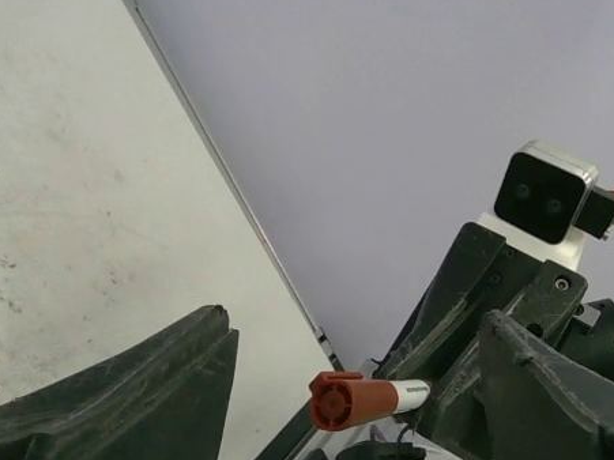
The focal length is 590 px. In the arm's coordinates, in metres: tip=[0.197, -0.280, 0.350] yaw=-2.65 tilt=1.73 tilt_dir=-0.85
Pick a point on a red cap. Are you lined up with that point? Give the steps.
Red cap: pixel (353, 400)
Spot straight below the gripper: left of the picture
Error right in the picture ≈ 0.005 m
Error up in the picture ≈ -0.023 m
Picture right, in the arm's axes = (cos(yaw), sin(yaw)) = (cos(-2.65), sin(-2.65)) = (-0.882, -0.472)
Picture up, in the arm's axes = (-sin(yaw), cos(yaw)) = (0.472, -0.882)
Move = error right · picture right + error up · picture up = 0.005 · (-0.882, -0.472) + (-0.023) · (0.472, -0.882) = (-0.015, 0.018) m
Target = tip + move = (0.197, -0.280) + (-0.015, 0.018) = (0.182, -0.262) m
Length of the move = √((-0.015)² + 0.018²) = 0.023 m
Lined up (within 0.02 m)? 0.023 ≥ 0.02, so no
